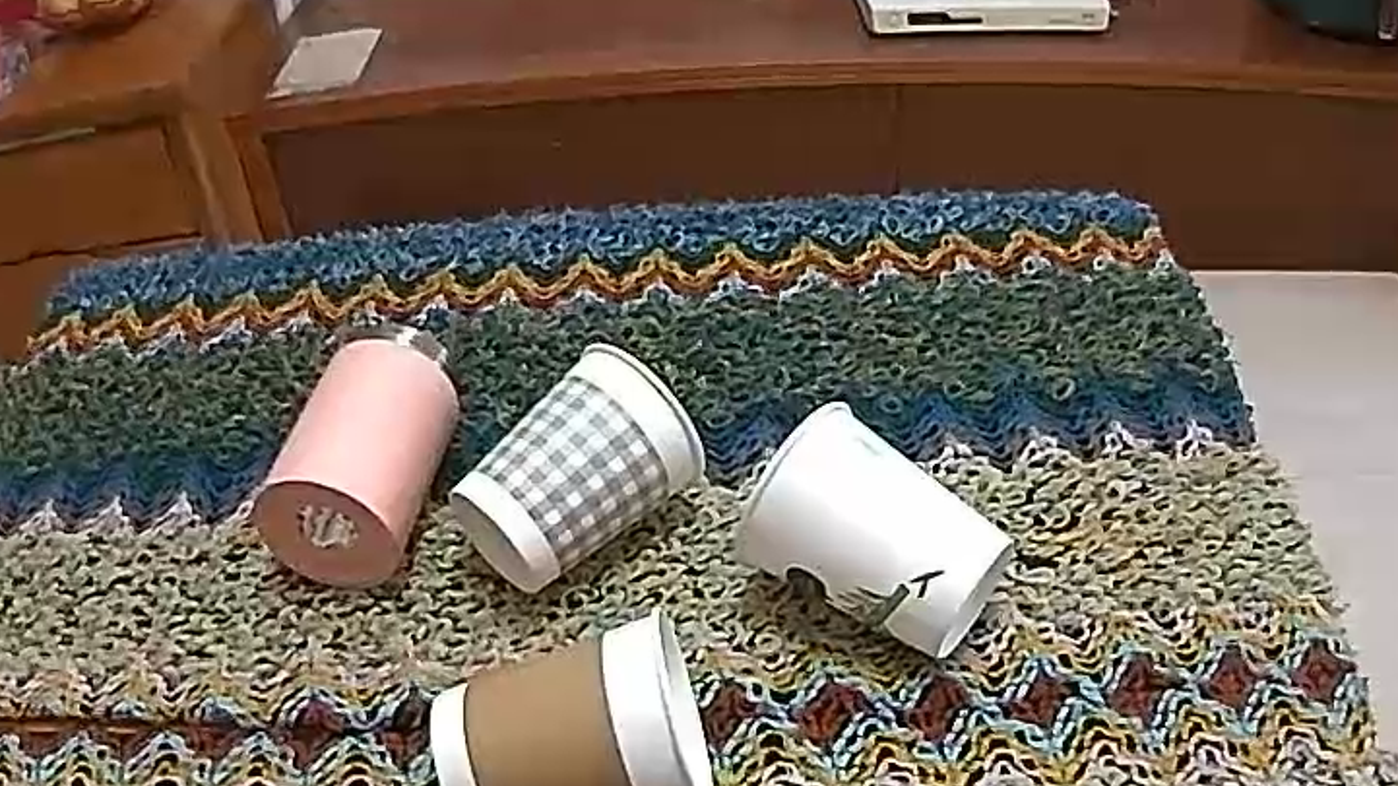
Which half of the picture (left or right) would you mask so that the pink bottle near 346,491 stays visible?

Right

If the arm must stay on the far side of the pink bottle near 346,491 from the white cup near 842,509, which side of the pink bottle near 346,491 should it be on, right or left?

Left

